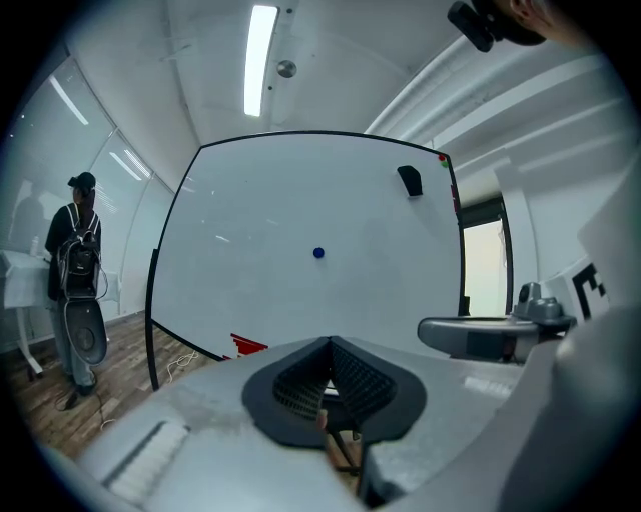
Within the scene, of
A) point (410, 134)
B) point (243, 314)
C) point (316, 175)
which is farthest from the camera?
point (410, 134)

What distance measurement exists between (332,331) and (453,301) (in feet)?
1.269

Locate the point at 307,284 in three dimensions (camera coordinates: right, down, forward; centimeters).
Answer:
(-4.2, 7.3, 41.3)

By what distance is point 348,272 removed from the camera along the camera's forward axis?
411mm

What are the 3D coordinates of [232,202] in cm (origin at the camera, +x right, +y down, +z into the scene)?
(-31.9, -19.8, 47.2)

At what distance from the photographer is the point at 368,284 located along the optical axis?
403 millimetres

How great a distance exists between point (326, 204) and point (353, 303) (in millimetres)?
302

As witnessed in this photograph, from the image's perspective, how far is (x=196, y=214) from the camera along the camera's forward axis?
478mm

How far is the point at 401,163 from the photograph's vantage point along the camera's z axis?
1.508 feet

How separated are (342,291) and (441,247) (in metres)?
0.345

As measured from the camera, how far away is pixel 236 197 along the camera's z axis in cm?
47.4

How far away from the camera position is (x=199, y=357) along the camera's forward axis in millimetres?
1431

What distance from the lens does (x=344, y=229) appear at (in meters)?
0.431

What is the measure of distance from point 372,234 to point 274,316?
36.6 cm

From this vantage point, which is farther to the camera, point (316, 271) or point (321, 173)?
point (321, 173)

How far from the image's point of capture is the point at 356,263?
1.358 feet

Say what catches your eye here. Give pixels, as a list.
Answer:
- long white ceiling lamp (259,60)

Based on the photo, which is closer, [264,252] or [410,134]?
[264,252]
